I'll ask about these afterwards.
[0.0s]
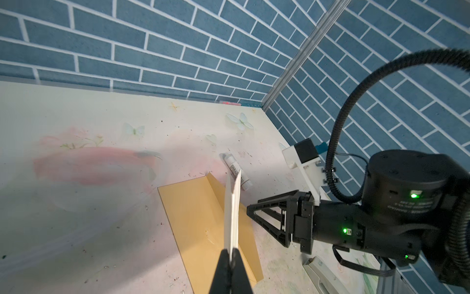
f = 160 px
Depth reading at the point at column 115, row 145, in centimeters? about 32.0 cm
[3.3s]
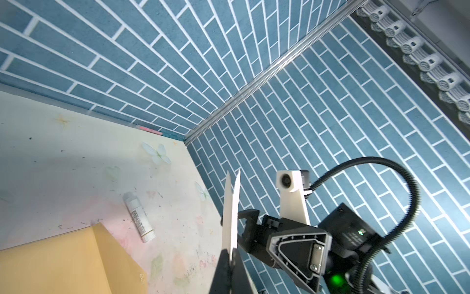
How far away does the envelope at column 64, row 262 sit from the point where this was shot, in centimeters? about 23.8 cm
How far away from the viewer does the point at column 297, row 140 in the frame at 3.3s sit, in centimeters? about 67.3 cm
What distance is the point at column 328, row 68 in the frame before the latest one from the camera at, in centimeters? about 62.8 cm
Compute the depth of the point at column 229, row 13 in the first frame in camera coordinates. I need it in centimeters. about 42.1 cm
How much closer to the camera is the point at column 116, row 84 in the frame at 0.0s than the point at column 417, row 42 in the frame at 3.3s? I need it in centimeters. 13.6 cm
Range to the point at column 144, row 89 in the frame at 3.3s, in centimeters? about 47.5 cm
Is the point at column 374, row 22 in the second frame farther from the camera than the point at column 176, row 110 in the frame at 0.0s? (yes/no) yes
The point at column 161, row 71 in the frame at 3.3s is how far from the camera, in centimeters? about 45.2 cm
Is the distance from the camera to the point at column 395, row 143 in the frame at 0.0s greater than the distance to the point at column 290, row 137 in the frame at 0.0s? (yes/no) no
